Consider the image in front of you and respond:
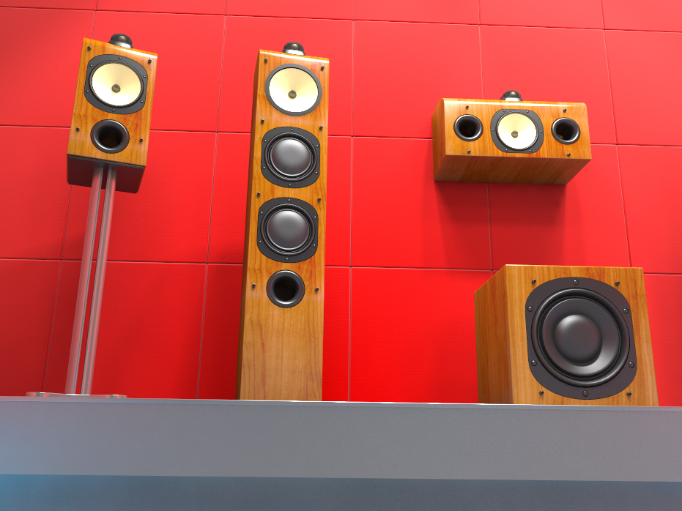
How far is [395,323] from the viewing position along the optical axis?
2.23 metres

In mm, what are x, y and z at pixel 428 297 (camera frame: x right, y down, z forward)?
(303, 146, 2256)

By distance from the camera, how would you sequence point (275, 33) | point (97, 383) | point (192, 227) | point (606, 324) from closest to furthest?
1. point (606, 324)
2. point (97, 383)
3. point (192, 227)
4. point (275, 33)

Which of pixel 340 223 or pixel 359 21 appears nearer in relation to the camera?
pixel 340 223

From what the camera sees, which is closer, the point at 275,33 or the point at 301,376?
the point at 301,376

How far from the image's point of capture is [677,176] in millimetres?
2411

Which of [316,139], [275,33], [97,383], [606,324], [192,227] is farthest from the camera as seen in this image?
[275,33]

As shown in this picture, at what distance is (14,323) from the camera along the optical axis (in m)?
2.18

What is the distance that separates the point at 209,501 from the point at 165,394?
70 cm

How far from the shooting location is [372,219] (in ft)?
7.62

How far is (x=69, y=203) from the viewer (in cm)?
230

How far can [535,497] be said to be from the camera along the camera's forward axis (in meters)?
1.53

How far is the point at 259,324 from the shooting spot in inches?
64.9

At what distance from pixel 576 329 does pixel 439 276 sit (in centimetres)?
71

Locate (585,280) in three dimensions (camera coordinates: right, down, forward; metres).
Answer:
(0.62, 0.06, 1.65)

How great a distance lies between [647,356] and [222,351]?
4.24 ft

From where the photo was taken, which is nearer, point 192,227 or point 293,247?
point 293,247

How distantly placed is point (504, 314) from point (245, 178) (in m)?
1.12

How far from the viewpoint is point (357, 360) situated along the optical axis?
7.18ft

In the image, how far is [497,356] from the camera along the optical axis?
172 centimetres

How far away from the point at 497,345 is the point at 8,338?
1.58m

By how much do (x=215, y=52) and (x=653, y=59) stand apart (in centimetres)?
172

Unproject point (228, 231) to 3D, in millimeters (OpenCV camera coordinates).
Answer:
(-395, -84, 2293)
